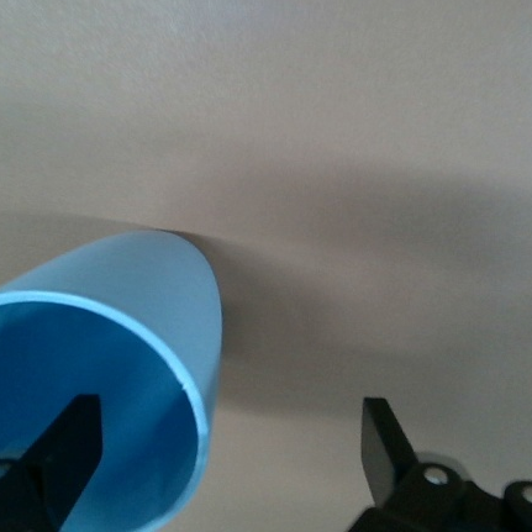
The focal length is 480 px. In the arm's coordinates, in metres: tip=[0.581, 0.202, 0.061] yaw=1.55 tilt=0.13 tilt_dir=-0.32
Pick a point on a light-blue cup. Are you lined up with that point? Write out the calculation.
Light-blue cup: pixel (10, 364)
Spot straight below the gripper: (248, 331)
Offset right in the picture ~ -0.075 m
Offset up in the picture ~ 0.017 m (as if seen from straight overhead; perspective puts the point's pixel below the landing spot)
Picture right, in the arm's axes = (cos(yaw), sin(yaw)) = (cos(1.55), sin(1.55)) = (0.021, 1.000)
Picture up, in the arm's axes = (-sin(yaw), cos(yaw)) = (-1.000, 0.021)
Move = offset right * picture right + offset up * picture up = -0.075 * (0.021, 1.000) + 0.017 * (-1.000, 0.021) = (-0.019, -0.075) m
Target = tip + move = (0.581, 0.202) + (-0.019, -0.075) = (0.562, 0.127) m
Length of the move = sqrt((-0.019)**2 + (-0.075)**2) = 0.077 m
Lined up (within 0.02 m)? 0.077 >= 0.02, so no
